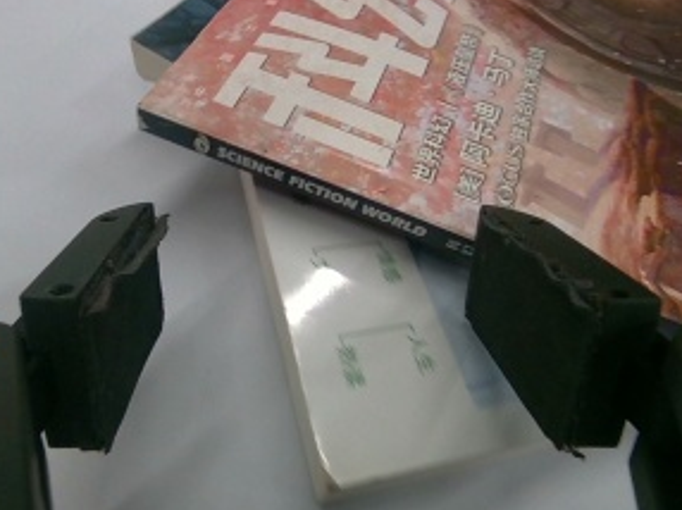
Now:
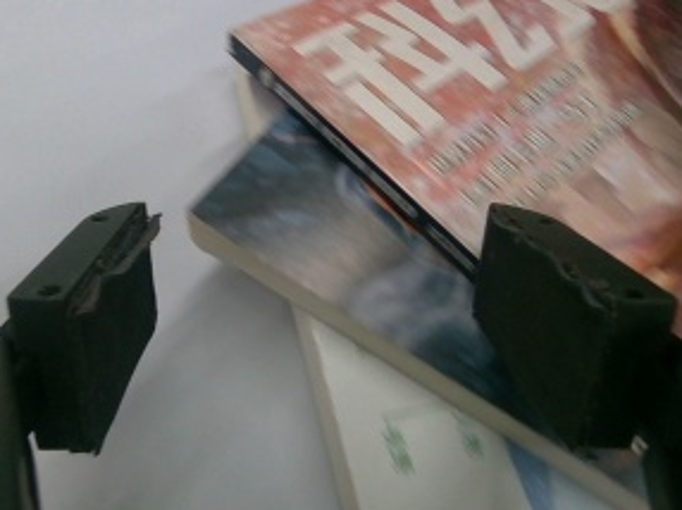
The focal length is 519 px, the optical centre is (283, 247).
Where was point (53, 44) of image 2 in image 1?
out of view
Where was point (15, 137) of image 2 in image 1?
[4, 8]
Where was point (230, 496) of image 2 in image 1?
[169, 252]
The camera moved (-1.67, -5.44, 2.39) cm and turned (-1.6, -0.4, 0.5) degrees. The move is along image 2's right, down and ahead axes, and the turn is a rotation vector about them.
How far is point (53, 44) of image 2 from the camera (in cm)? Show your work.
In image 1: out of view, so can't triangulate
Depth ~ 17.3 cm
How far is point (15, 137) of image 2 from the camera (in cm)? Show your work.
In image 1: (4, 8)
Lens distortion: small
Without the rotation = (4, 8) rotated by (1.6, 0.4, -0.5) degrees = (3, -6)
Shift in y = -6 - 137 = -143 px
Pixels from centre = -6 - 247 = -253 px
Depth = (focal length * move down - pixels from centre * move ahead) / shift = (519 * (-5.44) - (-253) * 2.39) / (-143) = (-2823.36 - (-604.67)) / (-143) = -2218.69 / (-143) = 15.5 cm
